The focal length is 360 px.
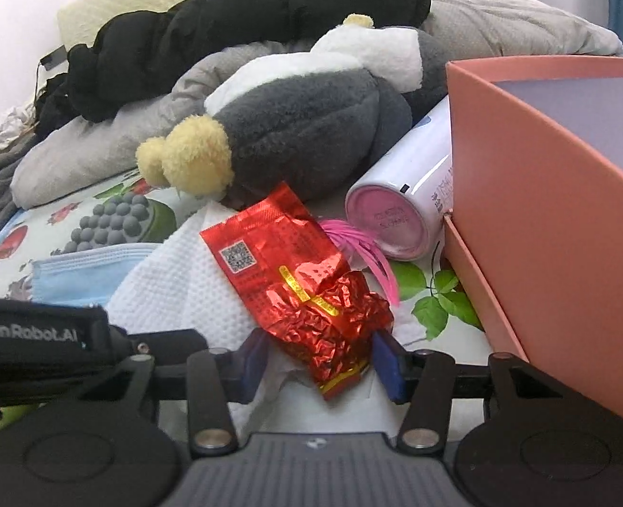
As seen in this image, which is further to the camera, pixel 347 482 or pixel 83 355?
pixel 83 355

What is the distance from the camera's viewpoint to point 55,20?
1163 mm

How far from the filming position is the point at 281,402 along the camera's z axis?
16.7 centimetres

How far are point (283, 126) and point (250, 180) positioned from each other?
3.7cm

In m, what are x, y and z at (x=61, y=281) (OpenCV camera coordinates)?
(-0.166, 0.019, 0.193)

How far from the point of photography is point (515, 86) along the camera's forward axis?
137mm

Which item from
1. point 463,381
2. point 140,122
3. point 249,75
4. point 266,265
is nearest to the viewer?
point 463,381

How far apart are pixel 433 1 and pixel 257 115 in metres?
0.454

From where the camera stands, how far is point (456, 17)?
41.4cm

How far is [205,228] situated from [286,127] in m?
0.074

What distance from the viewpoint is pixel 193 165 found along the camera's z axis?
189 mm

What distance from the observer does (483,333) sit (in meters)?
0.169

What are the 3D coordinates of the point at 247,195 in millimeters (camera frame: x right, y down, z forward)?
(-39, -35, 214)

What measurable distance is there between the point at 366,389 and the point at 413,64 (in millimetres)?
257

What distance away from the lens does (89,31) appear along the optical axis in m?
1.225

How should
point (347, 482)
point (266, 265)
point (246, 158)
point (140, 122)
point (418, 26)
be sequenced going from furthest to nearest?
1. point (140, 122)
2. point (418, 26)
3. point (246, 158)
4. point (266, 265)
5. point (347, 482)

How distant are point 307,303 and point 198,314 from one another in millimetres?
59

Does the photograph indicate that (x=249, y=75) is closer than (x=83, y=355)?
No

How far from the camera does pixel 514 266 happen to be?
12.3 cm

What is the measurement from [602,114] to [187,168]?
0.829 feet

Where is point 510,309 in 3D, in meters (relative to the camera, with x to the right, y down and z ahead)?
(0.085, 0.024, 0.133)

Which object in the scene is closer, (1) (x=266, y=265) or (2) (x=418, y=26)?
(1) (x=266, y=265)

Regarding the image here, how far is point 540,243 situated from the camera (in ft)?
0.333
